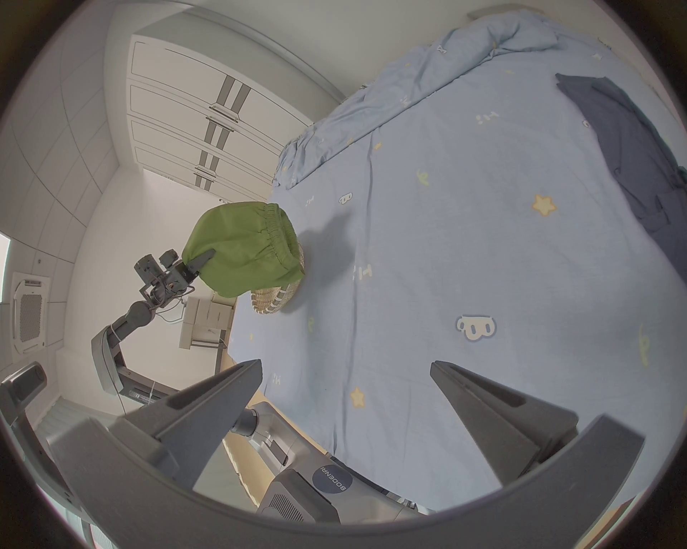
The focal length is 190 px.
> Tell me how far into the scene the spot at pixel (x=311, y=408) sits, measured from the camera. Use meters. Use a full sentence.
The z-distance from the camera to the spot at pixel (x=311, y=408) is 0.366m.
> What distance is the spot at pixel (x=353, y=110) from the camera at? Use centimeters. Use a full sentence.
In camera coordinates, the spot at pixel (x=353, y=110) has a depth of 54.9cm.
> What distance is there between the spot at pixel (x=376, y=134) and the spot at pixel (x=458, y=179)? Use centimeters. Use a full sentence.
From the spot at pixel (x=376, y=134) to the spot at pixel (x=458, y=179) it is 37.8cm.
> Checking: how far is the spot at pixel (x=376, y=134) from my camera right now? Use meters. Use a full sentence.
The distance from the camera to the spot at pixel (x=376, y=134) is 0.503m.
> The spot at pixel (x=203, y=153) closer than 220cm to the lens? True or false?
true
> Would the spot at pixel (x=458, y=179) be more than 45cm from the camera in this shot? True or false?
false
